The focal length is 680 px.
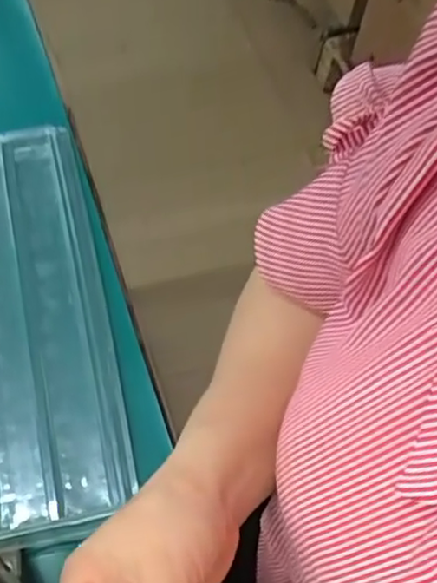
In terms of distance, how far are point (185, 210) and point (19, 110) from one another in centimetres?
82.8

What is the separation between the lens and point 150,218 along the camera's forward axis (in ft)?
4.967

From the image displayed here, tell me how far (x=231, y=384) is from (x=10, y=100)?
20.73 inches

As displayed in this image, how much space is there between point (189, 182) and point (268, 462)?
1.292 m

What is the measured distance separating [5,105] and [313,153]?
1223 mm

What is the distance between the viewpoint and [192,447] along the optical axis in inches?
12.09

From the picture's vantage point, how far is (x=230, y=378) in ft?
1.137

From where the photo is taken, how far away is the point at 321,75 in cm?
185.8

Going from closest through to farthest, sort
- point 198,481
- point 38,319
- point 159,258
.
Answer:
point 198,481
point 38,319
point 159,258

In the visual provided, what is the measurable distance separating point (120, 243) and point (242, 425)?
1.169 meters

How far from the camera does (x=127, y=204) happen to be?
4.995 feet

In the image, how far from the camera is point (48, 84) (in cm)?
73.7

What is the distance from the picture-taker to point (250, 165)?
1667 millimetres

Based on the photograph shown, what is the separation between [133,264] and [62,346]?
1006mm

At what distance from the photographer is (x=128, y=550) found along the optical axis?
10.33 inches

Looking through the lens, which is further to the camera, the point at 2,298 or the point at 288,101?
the point at 288,101

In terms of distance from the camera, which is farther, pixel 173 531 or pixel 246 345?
pixel 246 345

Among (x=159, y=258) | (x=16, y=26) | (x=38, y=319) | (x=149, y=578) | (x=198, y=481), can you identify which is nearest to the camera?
(x=149, y=578)

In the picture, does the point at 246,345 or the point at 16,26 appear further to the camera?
the point at 16,26

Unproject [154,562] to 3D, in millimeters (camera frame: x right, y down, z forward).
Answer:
(-25, 108, 255)

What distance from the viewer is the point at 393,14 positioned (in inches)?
58.26

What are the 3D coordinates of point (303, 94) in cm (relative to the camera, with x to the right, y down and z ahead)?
(20.8, -48.8, 189.5)

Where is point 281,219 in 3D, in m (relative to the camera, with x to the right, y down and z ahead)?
(0.032, -0.036, 0.379)
